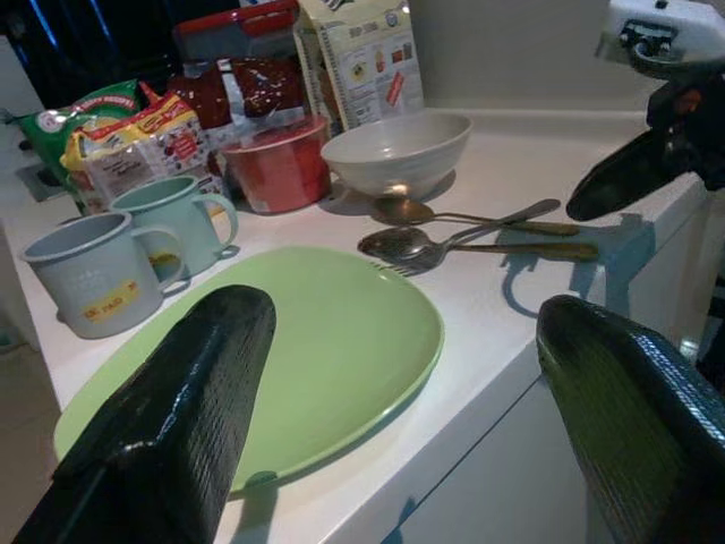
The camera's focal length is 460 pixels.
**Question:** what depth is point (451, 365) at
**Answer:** 0.266 m.

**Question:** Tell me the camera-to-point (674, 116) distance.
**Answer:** 0.234 m.

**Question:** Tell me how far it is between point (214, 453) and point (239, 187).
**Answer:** 0.529 m.

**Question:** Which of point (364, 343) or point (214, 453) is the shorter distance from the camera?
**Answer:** Point (214, 453).

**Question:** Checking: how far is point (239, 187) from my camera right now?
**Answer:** 0.565 m.

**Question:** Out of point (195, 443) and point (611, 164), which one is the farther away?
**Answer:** Point (611, 164).

